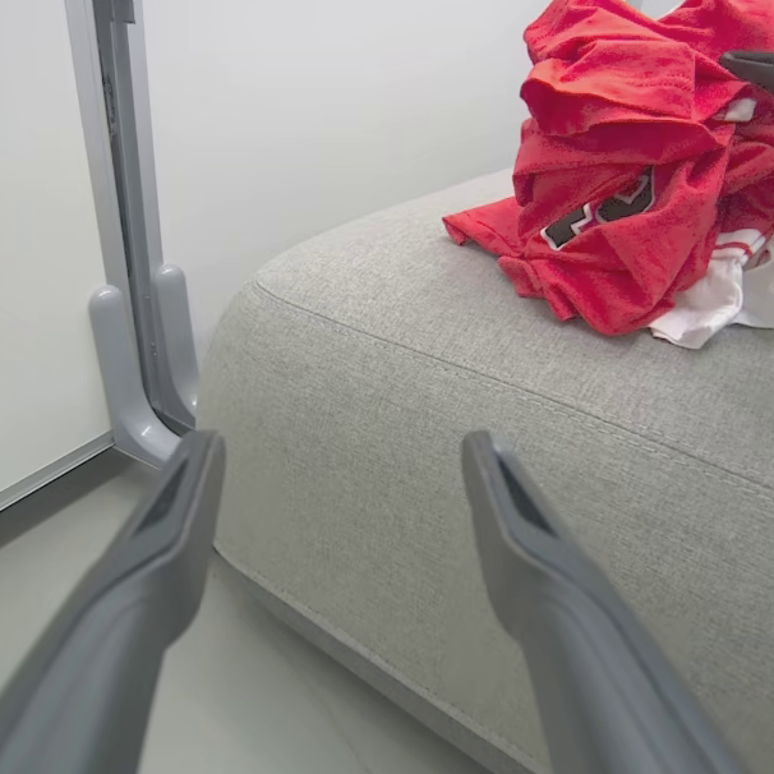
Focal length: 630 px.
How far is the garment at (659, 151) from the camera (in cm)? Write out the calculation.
True size ~ 15.6 cm
Opposite edges: (658, 20), (661, 336)
Size in pixels = sqrt((661 - 658)**2 + (336 - 20)**2) = 316 px
Depth = focal length * true size / size in pixels = 630 * 15.6 / 316 = 31.1 cm
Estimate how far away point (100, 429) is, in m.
0.681
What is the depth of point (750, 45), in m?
0.282
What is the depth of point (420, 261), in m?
0.397
